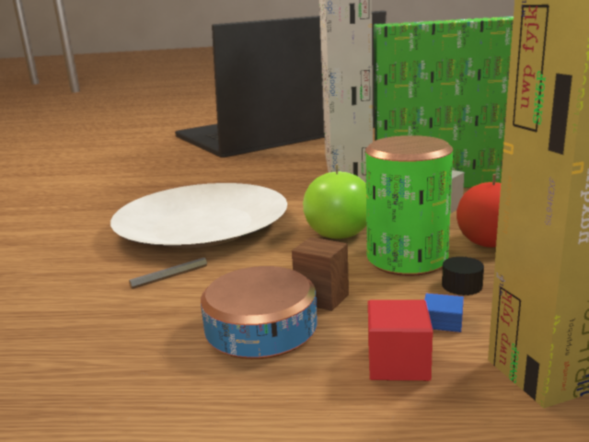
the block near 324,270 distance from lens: 44.6 cm
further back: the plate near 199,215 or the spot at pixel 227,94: the spot at pixel 227,94
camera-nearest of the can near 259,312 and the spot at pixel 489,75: the can near 259,312
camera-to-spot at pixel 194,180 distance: 81.7 cm
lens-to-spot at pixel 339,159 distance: 70.5 cm
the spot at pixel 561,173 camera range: 29.2 cm
